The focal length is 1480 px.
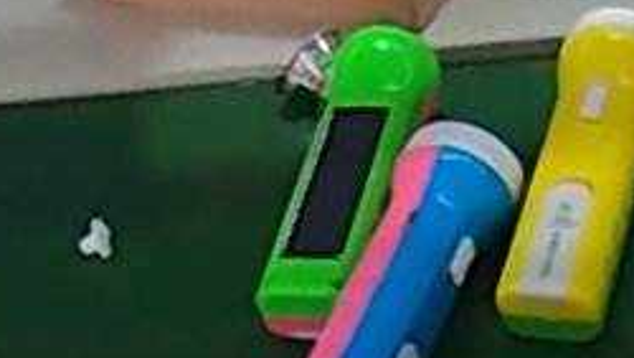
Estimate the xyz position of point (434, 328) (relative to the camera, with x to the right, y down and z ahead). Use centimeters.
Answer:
(4.6, 5.9, 58.5)

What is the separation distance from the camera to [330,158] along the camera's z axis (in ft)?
2.15

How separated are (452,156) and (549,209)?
4.7 centimetres

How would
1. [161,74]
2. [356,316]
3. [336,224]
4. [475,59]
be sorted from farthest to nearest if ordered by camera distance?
1. [161,74]
2. [475,59]
3. [336,224]
4. [356,316]

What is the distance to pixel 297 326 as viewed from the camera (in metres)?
0.61

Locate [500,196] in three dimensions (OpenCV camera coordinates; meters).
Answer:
(0.077, 0.008, 0.618)

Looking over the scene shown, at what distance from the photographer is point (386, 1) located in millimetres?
786

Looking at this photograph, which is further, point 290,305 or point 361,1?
point 361,1

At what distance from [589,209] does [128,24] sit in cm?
35.6

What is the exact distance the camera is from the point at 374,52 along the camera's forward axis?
0.70 metres

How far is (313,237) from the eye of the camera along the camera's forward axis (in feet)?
2.06

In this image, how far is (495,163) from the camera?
62.4 cm

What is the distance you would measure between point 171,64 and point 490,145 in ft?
0.82

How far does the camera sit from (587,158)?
614 mm

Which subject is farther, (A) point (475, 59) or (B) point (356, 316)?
(A) point (475, 59)

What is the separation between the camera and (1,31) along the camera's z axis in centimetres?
87.5

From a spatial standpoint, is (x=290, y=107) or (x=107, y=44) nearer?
(x=290, y=107)

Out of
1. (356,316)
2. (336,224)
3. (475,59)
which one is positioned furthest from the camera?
(475,59)

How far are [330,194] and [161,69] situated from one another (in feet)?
0.68

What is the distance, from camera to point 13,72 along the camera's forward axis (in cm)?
84.0

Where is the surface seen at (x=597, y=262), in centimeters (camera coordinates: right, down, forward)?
(11.0, 3.3, 57.5)

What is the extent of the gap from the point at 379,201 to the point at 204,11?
0.851 ft

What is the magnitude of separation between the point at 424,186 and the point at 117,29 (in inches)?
12.00
